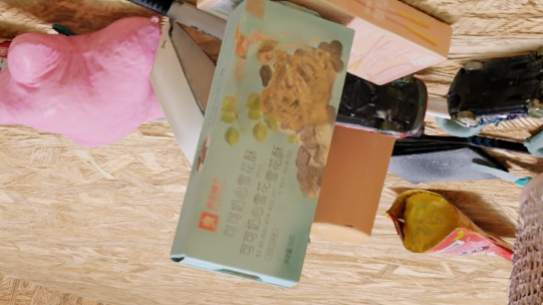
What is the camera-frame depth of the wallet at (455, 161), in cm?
91.6
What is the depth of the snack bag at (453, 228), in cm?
112.6
